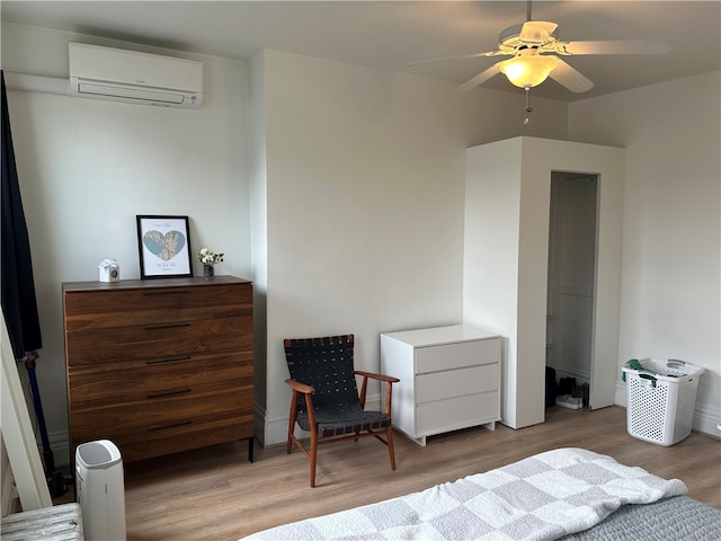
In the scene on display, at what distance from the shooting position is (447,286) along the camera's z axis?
431 centimetres

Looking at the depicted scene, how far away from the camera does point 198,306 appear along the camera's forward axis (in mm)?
3102

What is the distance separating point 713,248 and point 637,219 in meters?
0.62

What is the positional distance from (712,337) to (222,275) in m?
3.55

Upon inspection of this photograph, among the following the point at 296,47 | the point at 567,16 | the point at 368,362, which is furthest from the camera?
the point at 368,362

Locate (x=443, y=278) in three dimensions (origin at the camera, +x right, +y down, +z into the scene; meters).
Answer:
(0.67, 0.07, 4.29)

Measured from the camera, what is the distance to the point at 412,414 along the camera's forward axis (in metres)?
3.63

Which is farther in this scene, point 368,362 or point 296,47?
point 368,362

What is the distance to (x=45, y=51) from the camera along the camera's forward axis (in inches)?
122

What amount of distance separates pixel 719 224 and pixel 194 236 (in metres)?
3.70

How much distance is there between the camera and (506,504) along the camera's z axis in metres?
1.77

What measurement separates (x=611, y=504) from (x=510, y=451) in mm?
1946

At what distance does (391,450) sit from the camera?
10.7ft

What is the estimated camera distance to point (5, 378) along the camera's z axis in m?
2.33

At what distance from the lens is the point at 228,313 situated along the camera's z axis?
10.5 ft

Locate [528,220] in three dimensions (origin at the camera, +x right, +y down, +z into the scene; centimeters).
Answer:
(123, -37, 390)

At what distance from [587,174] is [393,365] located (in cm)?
223

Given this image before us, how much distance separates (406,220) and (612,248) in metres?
1.78

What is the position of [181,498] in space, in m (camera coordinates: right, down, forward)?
(-0.98, 1.25, 2.92)

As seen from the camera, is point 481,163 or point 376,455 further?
point 481,163

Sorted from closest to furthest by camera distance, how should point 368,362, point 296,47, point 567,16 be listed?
point 567,16 < point 296,47 < point 368,362

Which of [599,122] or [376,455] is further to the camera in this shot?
[599,122]

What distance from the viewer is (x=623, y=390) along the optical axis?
4461mm
